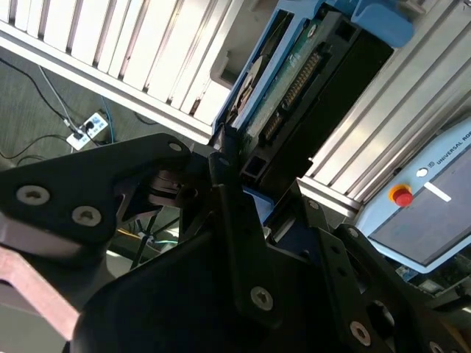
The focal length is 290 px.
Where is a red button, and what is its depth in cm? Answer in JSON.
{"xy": [402, 198], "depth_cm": 48.5}
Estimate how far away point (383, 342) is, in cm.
7.0
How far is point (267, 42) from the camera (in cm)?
17.9
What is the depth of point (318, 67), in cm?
10.6
